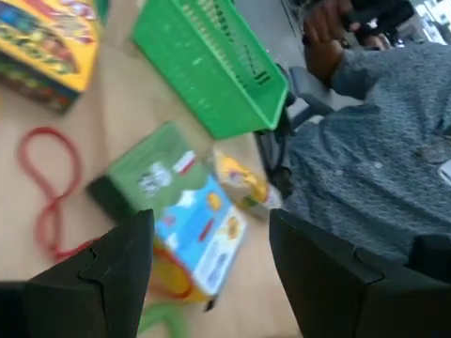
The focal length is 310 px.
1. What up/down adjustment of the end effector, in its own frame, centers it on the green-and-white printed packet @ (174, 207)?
down 2.7 cm
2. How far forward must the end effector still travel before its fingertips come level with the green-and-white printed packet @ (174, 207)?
about 6.6 cm
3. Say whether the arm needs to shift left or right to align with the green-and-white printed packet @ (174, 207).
left
